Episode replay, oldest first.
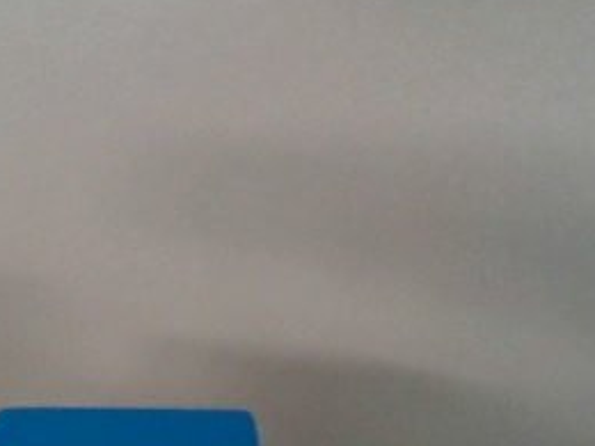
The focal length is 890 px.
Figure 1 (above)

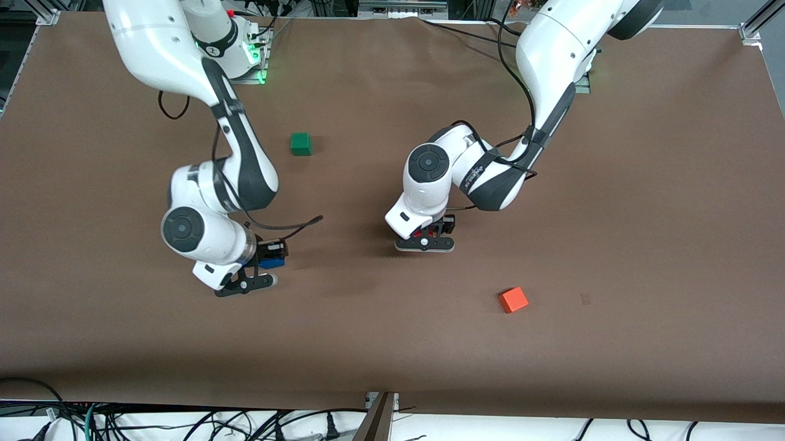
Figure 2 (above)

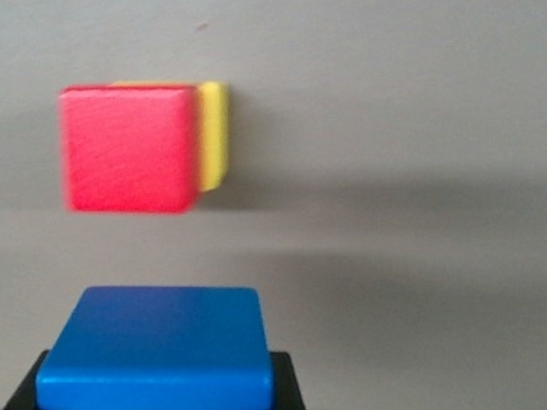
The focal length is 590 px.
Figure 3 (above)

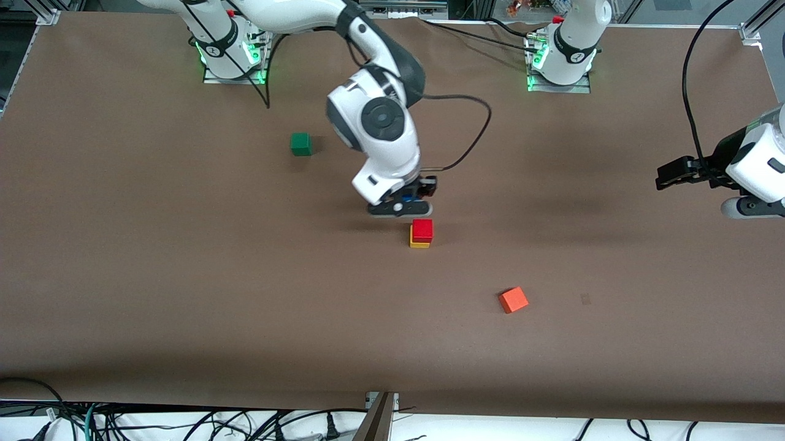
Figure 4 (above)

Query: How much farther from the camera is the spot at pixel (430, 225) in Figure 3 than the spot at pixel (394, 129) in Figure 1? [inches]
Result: 2.8 inches
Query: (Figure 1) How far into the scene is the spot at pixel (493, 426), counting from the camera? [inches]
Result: approx. 10.6 inches
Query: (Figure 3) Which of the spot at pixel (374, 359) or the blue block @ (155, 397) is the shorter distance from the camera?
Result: the blue block @ (155, 397)
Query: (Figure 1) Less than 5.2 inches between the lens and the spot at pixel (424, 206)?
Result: no
